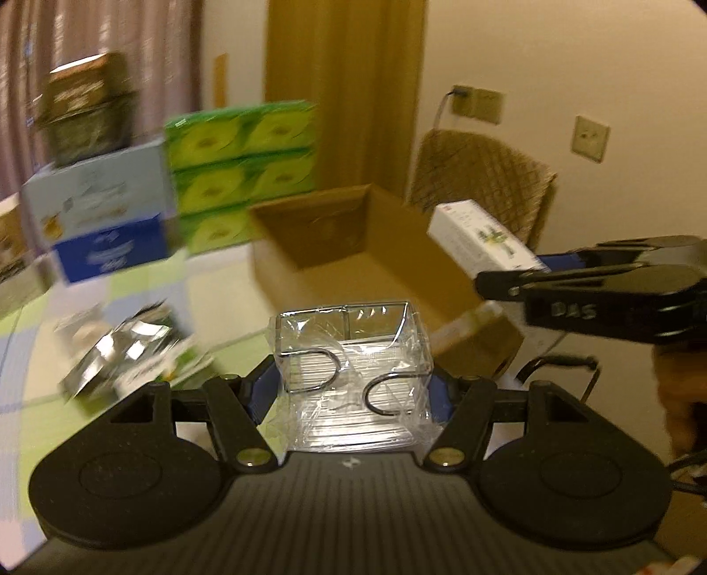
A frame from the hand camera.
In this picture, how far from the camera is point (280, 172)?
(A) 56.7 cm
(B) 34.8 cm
A
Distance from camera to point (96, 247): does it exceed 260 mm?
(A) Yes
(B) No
A
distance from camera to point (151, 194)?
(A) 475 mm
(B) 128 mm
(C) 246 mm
A
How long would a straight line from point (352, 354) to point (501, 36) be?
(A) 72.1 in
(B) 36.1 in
B
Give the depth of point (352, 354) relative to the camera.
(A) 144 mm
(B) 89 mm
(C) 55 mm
A
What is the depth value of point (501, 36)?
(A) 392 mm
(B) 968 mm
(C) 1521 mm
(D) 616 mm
D
